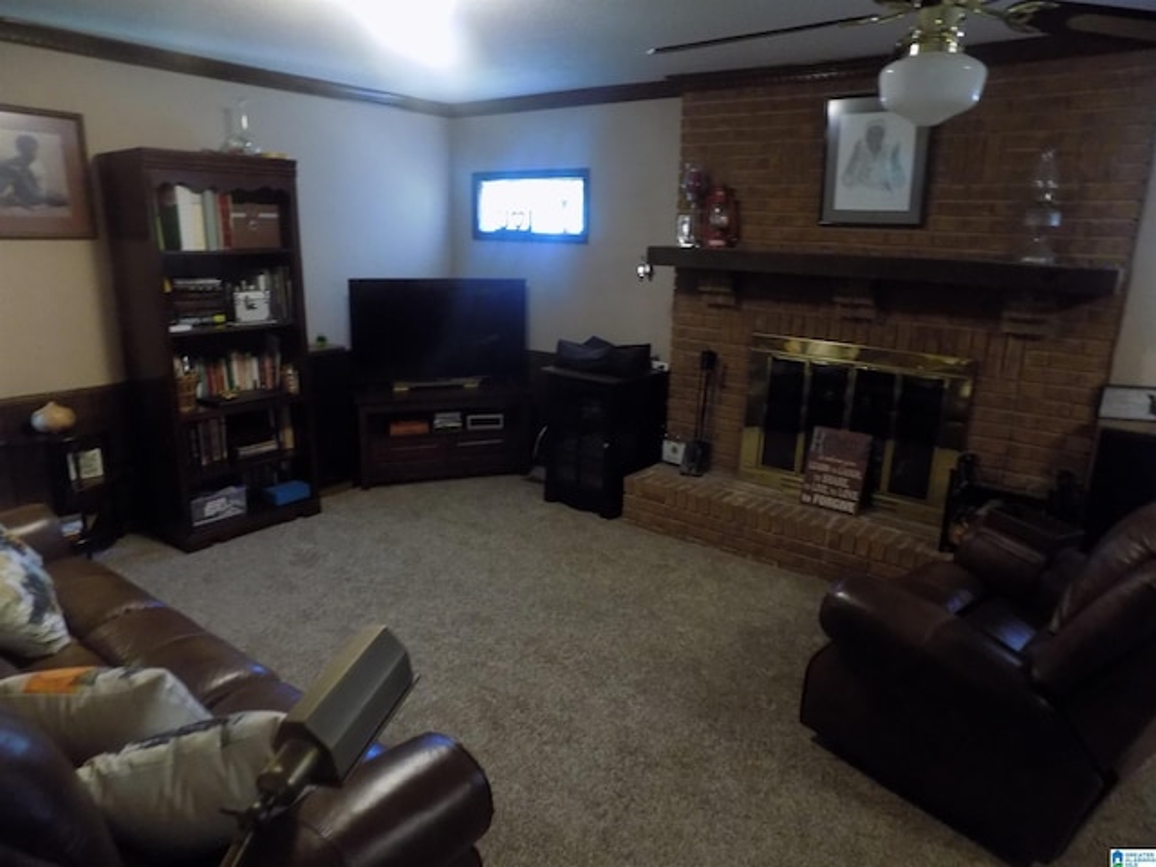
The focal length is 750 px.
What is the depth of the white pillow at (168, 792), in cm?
112.0
